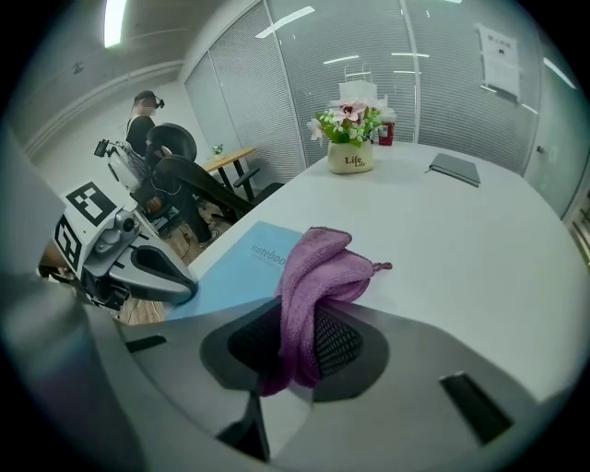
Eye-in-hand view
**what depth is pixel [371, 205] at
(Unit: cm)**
Its depth is about 22.7 cm.

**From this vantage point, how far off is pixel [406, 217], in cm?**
About 18.7 cm from the camera.

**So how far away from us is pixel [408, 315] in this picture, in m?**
I'd estimate 0.096 m.

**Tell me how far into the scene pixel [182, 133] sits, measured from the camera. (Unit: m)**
That's 0.293 m.

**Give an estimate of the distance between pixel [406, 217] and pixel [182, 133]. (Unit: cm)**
I get 58.8 cm.

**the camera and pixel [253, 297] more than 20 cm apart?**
No

